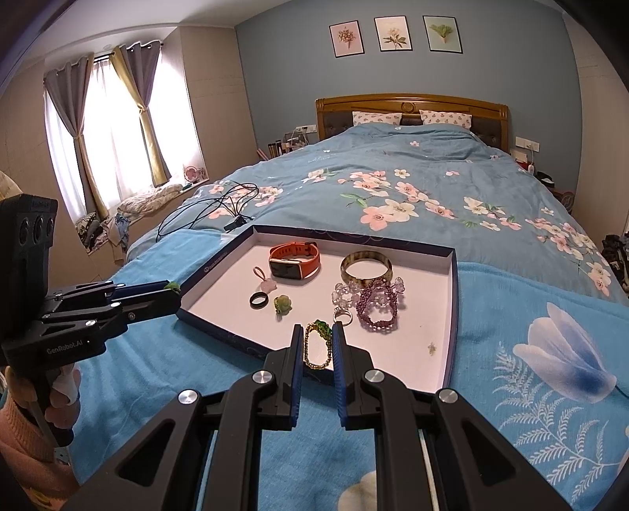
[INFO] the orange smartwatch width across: 6.3 centimeters
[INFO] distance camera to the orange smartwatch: 28.9 centimeters
